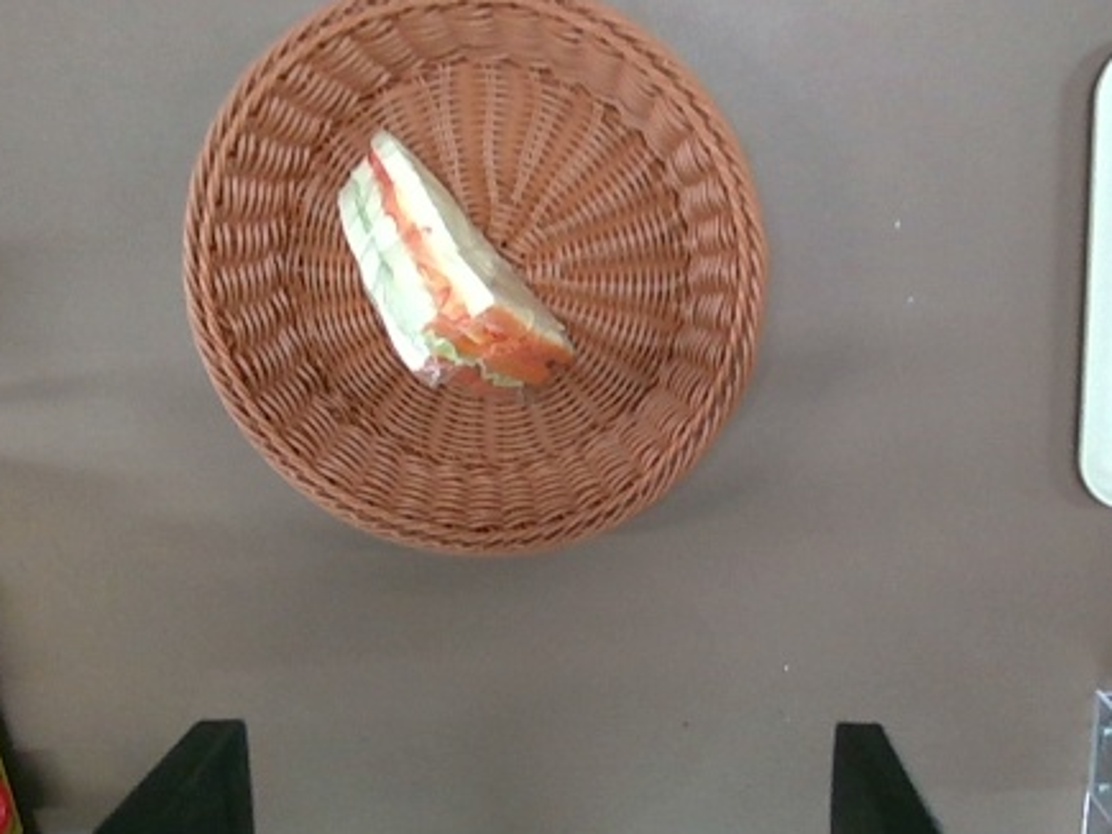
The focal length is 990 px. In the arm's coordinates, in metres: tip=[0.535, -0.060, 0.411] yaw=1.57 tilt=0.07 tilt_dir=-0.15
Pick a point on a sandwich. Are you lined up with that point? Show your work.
Sandwich: pixel (443, 269)
Spot straight below the gripper: (603, 350)
Gap right in the picture ≈ -0.068 m
Gap up in the picture ≈ 0.053 m
Picture right, in the arm's axes = (cos(yaw), sin(yaw)) = (cos(1.57), sin(1.57)) = (0.001, 1.000)
Picture up, in the arm's axes = (-sin(yaw), cos(yaw)) = (-1.000, 0.001)
Move = gap right * picture right + gap up * picture up = -0.068 * (0.001, 1.000) + 0.053 * (-1.000, 0.001) = (-0.053, -0.068) m
Target = tip + move = (0.535, -0.060) + (-0.053, -0.068) = (0.482, -0.128) m
Length of the move = sqrt((-0.053)^2 + (-0.068)^2) = 0.086 m
Lined up (within 0.02 m)? 0.086 >= 0.02, so no
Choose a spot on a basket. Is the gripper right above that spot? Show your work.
Basket: pixel (300, 436)
Spot straight below the gripper: (603, 350)
Gap right in the picture ≈ -0.163 m
Gap up in the picture ≈ -0.039 m
Picture right, in the arm's axes = (cos(yaw), sin(yaw)) = (cos(1.57), sin(1.57)) = (0.001, 1.000)
Picture up, in the arm's axes = (-sin(yaw), cos(yaw)) = (-1.000, 0.001)
Move = gap right * picture right + gap up * picture up = -0.163 * (0.001, 1.000) + (-0.039) * (-1.000, 0.001) = (0.039, -0.163) m
Target = tip + move = (0.535, -0.060) + (0.039, -0.163) = (0.574, -0.223) m
Length of the move = sqrt(0.039^2 + (-0.163)^2) = 0.168 m
Lined up (within 0.02 m)? 0.168 >= 0.02, so no
